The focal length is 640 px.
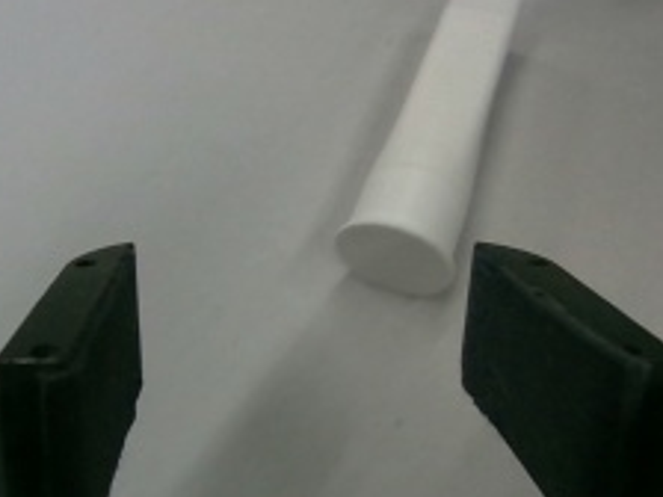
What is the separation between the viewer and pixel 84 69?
197mm

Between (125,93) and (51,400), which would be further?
(125,93)

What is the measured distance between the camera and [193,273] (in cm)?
16.1

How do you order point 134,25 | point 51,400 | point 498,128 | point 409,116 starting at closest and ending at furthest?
point 51,400, point 409,116, point 498,128, point 134,25

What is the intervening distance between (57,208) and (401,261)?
3.75 inches

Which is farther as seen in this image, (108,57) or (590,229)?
(108,57)

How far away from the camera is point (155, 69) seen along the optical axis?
0.645ft

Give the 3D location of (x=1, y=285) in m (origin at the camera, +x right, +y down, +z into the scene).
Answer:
(-0.086, 0.010, 0.159)

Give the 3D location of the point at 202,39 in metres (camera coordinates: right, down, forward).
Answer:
(-0.042, -0.067, 0.203)

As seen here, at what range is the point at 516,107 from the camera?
189 mm

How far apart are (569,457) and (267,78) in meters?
0.14

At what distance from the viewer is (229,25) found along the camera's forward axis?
0.21 meters

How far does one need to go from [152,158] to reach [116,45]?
5.0 cm

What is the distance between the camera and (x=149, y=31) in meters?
0.20

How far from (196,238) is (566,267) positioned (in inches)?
3.64

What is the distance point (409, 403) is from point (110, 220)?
0.09 metres

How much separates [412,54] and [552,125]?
46 millimetres

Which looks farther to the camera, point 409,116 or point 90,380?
point 409,116

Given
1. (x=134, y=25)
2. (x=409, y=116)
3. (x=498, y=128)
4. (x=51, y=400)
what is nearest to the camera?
(x=51, y=400)

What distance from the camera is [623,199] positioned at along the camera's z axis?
0.17m

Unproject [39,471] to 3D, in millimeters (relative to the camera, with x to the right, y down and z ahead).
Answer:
(-32, 25, 67)

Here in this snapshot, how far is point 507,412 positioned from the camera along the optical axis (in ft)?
0.31

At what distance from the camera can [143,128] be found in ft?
0.61
